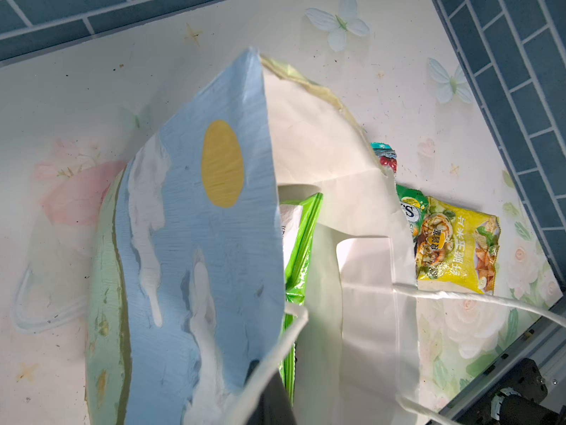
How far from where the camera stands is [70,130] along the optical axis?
0.290 m

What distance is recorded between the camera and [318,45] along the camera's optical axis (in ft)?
1.356

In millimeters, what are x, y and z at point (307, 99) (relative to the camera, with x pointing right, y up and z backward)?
(9, 43, -102)

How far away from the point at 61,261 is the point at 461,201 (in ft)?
2.079

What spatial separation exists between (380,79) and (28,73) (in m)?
0.514

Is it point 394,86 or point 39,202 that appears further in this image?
point 394,86

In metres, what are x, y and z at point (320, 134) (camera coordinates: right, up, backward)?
(0.017, 0.035, -0.120)

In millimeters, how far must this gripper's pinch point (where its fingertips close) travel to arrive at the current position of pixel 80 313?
306

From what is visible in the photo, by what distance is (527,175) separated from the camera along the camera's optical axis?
549 mm

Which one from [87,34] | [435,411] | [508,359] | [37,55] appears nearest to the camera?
[37,55]

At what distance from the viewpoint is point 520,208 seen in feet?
1.677

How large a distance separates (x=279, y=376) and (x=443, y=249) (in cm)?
40.9

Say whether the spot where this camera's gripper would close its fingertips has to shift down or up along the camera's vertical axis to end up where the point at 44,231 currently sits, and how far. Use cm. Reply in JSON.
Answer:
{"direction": "up", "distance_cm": 3.5}

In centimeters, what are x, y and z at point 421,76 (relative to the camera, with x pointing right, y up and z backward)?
(24.8, 22.9, -47.2)

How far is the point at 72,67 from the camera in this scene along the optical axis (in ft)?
0.983

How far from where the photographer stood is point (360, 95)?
0.427 meters

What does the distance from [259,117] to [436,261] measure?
423mm

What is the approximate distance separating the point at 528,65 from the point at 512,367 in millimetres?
511

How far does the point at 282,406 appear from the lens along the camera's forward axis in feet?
0.215

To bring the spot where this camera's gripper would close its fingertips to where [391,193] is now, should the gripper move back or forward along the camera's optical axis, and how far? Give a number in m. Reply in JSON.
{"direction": "forward", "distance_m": 0.060}

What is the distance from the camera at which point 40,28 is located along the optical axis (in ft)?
0.957

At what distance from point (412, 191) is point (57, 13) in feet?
1.780

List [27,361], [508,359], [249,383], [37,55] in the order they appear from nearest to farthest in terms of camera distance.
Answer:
[249,383] < [27,361] < [37,55] < [508,359]

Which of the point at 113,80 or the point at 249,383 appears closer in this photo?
the point at 249,383

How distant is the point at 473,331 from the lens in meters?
0.441

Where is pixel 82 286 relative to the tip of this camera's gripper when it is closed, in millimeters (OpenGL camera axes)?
(-242, -30, -180)

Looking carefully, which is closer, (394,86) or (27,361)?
(27,361)
